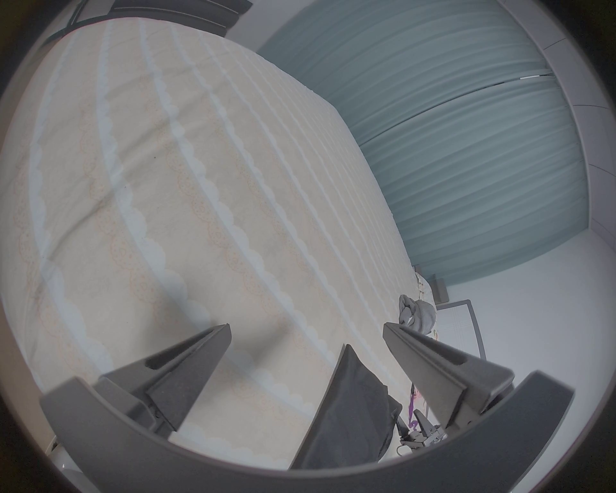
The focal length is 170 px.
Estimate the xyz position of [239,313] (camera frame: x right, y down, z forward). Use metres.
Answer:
(-0.061, 0.060, 0.138)

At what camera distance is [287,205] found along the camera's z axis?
0.234 meters

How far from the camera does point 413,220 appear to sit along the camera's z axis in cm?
138.9

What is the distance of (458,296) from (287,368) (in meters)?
1.935

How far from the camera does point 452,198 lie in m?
1.128

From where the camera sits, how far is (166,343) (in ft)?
0.279

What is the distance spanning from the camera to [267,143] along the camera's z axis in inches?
9.38

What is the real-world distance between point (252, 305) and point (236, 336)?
3.2 centimetres

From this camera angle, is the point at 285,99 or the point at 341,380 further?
the point at 285,99

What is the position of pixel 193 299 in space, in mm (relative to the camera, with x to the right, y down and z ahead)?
(-89, 41, 111)

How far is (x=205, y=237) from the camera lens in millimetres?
134

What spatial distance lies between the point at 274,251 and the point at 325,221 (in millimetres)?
142

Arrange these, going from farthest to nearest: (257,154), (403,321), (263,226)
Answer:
(403,321) → (257,154) → (263,226)

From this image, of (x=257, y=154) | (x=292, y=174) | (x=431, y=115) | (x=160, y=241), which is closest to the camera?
(x=160, y=241)

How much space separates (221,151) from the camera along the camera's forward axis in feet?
0.550

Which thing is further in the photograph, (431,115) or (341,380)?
(431,115)

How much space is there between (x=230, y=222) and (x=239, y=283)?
0.061 metres

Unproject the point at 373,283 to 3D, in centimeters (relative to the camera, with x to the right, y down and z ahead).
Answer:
(17.1, 9.4, 40.6)

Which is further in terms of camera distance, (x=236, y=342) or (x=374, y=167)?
(x=374, y=167)

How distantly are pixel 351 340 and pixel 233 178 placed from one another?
30.0 centimetres

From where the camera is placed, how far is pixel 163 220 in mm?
107

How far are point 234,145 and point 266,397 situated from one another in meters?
0.287

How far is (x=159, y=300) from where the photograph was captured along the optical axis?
0.092m
